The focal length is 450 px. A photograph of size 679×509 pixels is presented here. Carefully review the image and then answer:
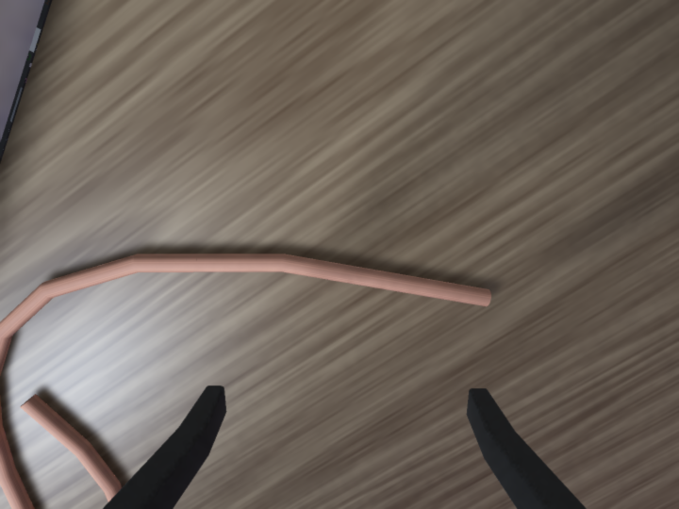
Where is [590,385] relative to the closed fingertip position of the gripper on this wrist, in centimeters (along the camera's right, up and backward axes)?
(10.7, -1.4, -6.3)

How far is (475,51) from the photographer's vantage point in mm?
155

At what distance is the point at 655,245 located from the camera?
17.8 cm

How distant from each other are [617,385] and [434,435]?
3.25 inches

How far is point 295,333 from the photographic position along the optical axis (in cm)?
18.3

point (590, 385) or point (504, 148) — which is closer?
point (504, 148)

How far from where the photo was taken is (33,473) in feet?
0.649

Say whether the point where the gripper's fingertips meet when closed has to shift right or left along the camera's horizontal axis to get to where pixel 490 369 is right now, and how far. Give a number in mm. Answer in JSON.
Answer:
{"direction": "right", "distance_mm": 63}

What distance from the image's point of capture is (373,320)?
7.19 inches

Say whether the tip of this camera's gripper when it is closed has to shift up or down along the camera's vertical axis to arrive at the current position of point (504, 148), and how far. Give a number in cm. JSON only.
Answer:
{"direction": "up", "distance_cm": 8.2}

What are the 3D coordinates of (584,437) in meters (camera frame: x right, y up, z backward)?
(0.111, -0.083, -0.202)

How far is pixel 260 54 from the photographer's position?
153mm

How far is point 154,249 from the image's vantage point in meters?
0.171

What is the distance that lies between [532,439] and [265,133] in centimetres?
17.5

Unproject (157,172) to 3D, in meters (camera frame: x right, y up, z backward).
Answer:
(-0.066, 0.030, -0.163)

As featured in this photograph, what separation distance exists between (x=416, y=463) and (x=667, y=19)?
0.652 ft

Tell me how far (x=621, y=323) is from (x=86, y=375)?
0.733 ft

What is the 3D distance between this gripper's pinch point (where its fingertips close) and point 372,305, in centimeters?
5.5

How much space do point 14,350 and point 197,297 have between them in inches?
3.08

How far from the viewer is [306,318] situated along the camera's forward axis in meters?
0.181

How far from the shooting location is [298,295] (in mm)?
178

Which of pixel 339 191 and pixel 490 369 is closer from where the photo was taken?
pixel 339 191

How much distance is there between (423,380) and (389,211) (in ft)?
0.247

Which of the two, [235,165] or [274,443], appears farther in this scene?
[274,443]

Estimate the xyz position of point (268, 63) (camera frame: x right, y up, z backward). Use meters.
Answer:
(-0.025, 0.066, -0.154)
